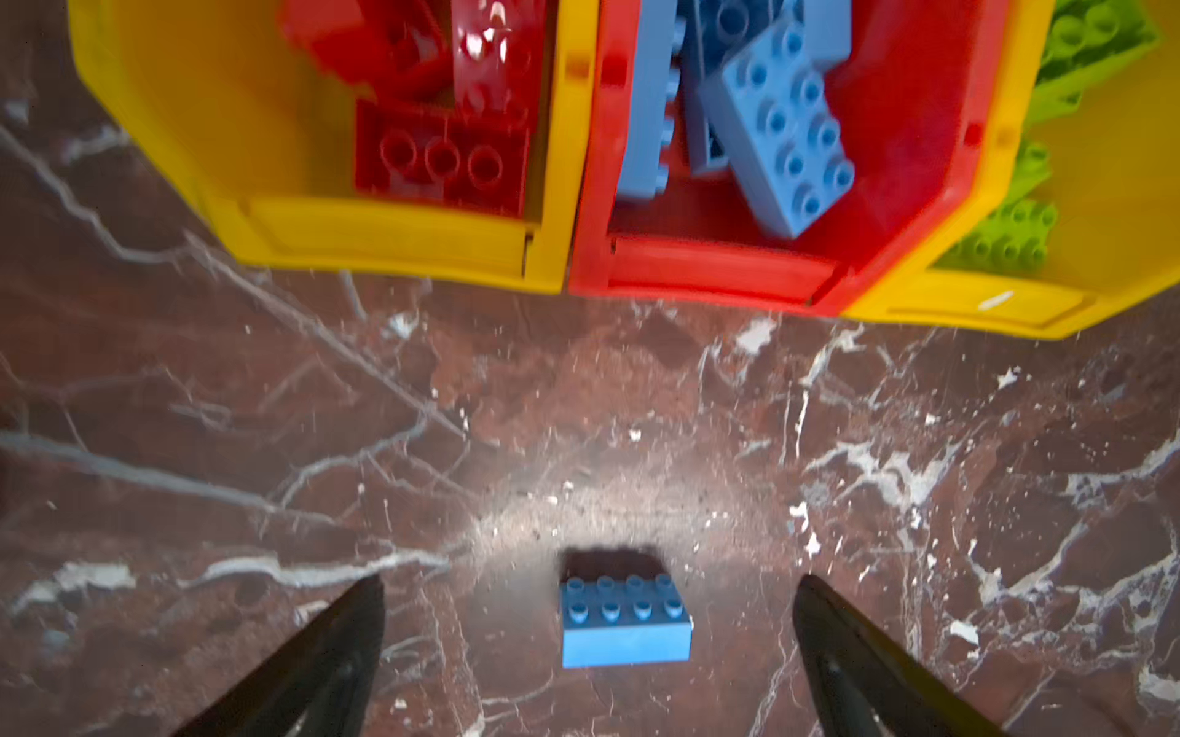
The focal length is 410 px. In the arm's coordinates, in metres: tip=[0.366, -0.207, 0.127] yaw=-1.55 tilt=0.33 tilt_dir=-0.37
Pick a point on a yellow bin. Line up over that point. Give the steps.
Yellow bin: at (383, 235)
Spot straight below the gripper: (553, 436)
Error right in the picture ≈ -0.061 m
Error up in the picture ≈ 0.085 m
Picture right, in the arm's axes = (cos(yaw), sin(yaw)) = (cos(-1.55), sin(-1.55)) = (0.021, -1.000)
Picture up, in the arm's axes = (-sin(yaw), cos(yaw)) = (1.000, 0.021)
Move = error right * picture right + error up * picture up = -0.061 * (0.021, -1.000) + 0.085 * (1.000, 0.021) = (0.084, 0.063) m
Goal = tip + move = (0.366, -0.207) + (0.084, 0.063) = (0.450, -0.144) m
Length of the move = sqrt(0.084^2 + 0.063^2) = 0.105 m
Lined up before moving (within 0.02 m)? 0.105 >= 0.02, so no
